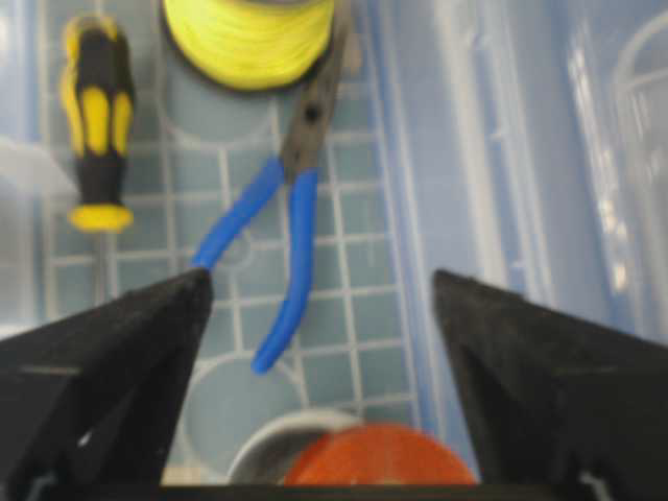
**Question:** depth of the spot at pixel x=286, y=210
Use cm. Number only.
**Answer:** 32.9

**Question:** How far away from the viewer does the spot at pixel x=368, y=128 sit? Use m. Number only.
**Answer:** 0.340

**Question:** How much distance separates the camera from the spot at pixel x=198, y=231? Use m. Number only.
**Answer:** 0.318

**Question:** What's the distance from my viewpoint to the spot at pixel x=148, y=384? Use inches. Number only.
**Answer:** 5.0

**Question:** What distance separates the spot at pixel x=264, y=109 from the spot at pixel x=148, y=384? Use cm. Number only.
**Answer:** 22.6

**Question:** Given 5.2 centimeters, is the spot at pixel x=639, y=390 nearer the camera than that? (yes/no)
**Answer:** No.

